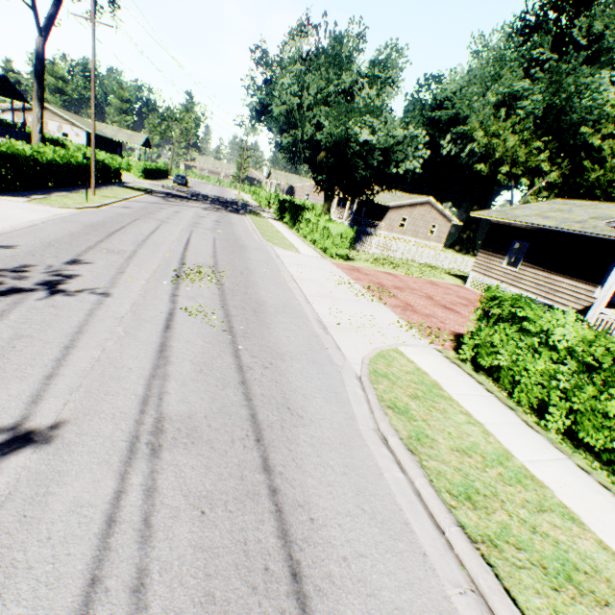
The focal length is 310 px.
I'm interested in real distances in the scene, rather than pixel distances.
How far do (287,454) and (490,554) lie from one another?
2444mm

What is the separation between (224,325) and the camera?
7023 mm

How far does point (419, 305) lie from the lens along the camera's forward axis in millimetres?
13055

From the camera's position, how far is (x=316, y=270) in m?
14.2

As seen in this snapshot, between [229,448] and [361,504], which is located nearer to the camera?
[361,504]

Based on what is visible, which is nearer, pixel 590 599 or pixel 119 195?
pixel 590 599

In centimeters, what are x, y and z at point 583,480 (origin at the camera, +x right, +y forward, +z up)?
(428, 477, -269)

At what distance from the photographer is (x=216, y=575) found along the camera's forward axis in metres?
2.64

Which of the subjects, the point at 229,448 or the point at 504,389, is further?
the point at 504,389

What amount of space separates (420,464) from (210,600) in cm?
296

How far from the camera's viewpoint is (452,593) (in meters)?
2.95

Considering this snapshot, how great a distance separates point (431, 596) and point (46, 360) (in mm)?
5671

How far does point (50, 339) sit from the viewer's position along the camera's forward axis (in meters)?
5.07

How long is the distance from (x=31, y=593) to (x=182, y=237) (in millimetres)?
13771

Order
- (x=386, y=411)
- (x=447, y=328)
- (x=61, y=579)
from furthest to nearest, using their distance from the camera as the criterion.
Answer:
(x=447, y=328), (x=386, y=411), (x=61, y=579)

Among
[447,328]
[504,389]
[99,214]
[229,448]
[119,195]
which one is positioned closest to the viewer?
[229,448]

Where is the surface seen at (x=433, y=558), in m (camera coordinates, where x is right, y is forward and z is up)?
(1.32, 3.22, -2.63)

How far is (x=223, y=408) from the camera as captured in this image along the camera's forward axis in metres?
4.52

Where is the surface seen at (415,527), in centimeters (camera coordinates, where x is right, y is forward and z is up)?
(123, 351, -250)

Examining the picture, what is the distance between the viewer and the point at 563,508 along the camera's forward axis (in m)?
4.12

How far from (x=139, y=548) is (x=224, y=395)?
2.24m

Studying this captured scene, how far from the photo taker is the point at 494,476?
4398 mm

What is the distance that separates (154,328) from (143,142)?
67.1m
